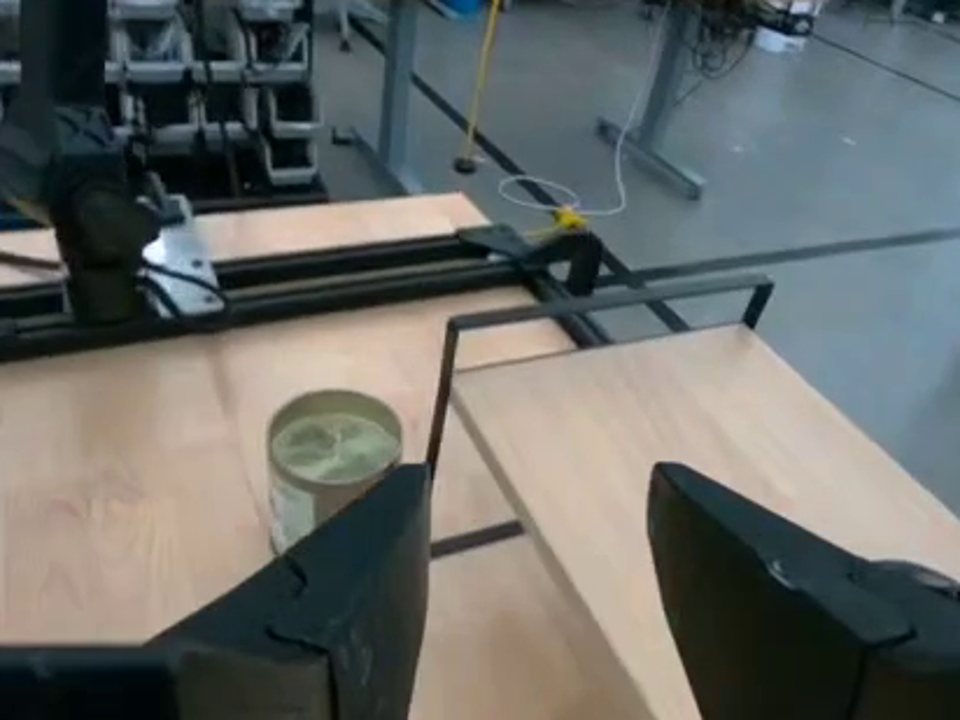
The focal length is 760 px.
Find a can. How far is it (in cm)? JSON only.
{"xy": [336, 429], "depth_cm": 42.9}
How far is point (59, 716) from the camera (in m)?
0.036
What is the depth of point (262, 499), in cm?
49.3
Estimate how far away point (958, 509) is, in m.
1.816
